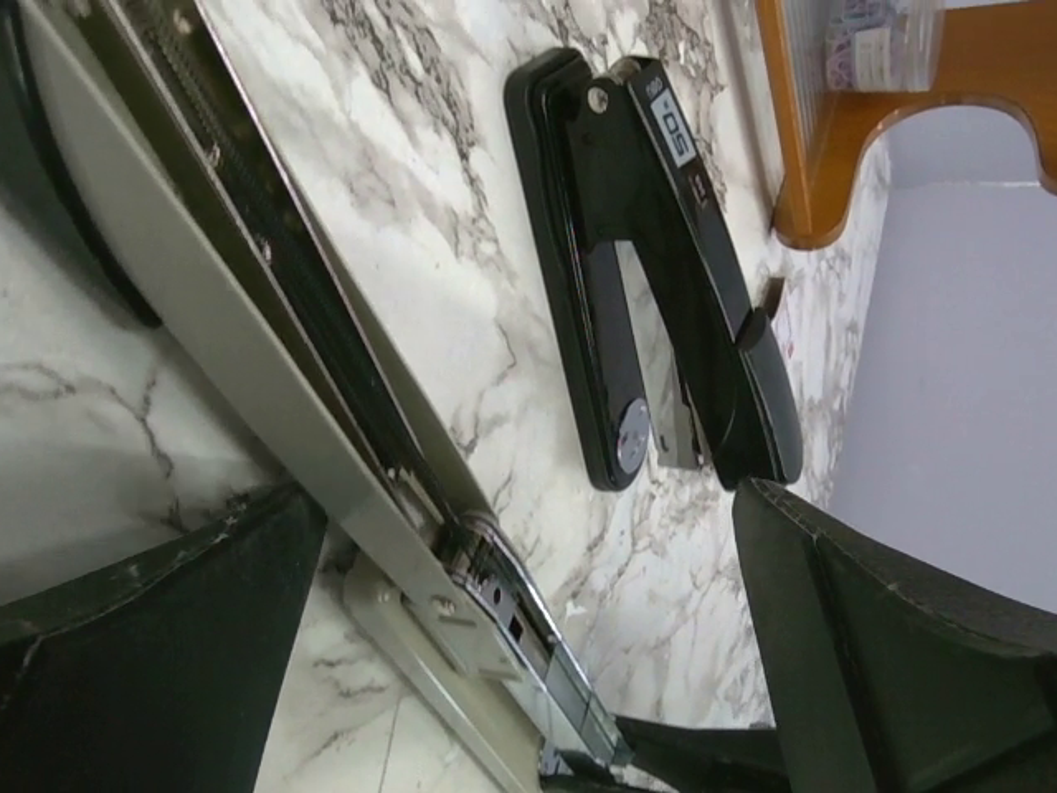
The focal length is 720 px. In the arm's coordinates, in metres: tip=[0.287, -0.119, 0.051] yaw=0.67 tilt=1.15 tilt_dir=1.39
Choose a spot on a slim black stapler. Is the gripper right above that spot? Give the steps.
Slim black stapler: at (616, 185)
Going straight down, the gripper lands at: (467, 482)
Error right in the image: about 0.069 m
Error up in the image: about 0.066 m
Image right, in the arm's axes = (cos(yaw), sin(yaw)) = (cos(0.67), sin(0.67)) = (0.784, 0.621)
Image up, in the arm's axes = (-sin(yaw), cos(yaw)) = (-0.621, 0.784)
Move = error right * image right + error up * image up = 0.069 * (0.784, 0.621) + 0.066 * (-0.621, 0.784) = (0.013, 0.095) m
Goal = tip + move = (0.287, -0.119) + (0.013, 0.095) = (0.300, -0.024) m
Length of the move = sqrt(0.013^2 + 0.095^2) = 0.096 m
Lined up (within 0.02 m)? 0.096 >= 0.02, so no
